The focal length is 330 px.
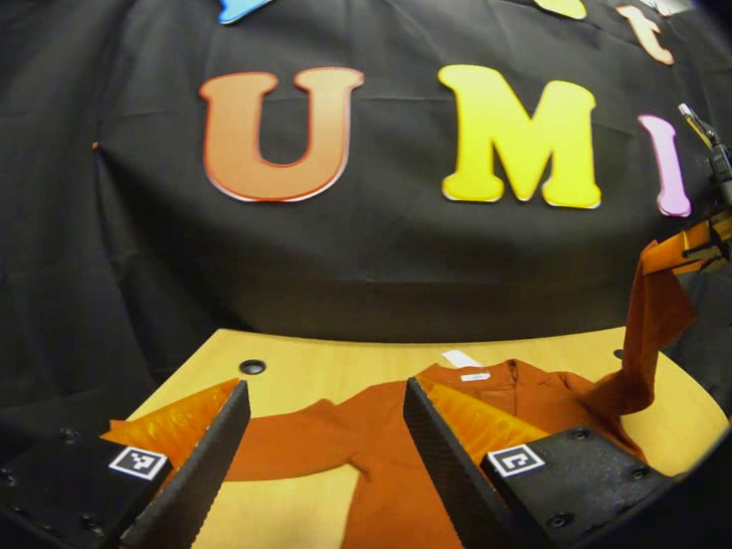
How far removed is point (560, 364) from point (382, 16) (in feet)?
3.002

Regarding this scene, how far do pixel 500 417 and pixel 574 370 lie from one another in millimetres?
647

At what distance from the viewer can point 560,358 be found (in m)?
0.621

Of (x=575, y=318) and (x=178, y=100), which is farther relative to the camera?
(x=575, y=318)

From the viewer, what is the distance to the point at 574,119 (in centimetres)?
48.8

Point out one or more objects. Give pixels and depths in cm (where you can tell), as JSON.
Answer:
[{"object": "wooden table", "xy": [284, 527]}, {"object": "white label", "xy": [460, 359], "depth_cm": 65.1}, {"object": "orange button-front garment", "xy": [394, 487], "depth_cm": 31.9}]

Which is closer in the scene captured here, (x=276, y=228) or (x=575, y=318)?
(x=276, y=228)

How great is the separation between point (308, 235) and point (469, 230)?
11.75 inches

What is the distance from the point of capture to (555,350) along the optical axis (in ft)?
2.137

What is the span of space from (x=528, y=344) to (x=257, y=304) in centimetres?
63.8

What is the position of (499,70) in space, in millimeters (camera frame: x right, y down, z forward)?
(277, -438, 470)

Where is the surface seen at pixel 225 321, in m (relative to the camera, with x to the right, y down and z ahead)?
(-0.335, 0.134, 0.719)

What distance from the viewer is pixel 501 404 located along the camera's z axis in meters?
0.481

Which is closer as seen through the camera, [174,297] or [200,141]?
[200,141]

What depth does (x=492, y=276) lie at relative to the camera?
60.8cm

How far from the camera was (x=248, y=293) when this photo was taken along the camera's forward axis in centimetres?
65.6

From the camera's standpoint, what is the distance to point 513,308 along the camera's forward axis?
649mm

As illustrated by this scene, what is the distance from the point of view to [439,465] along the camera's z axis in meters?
0.094
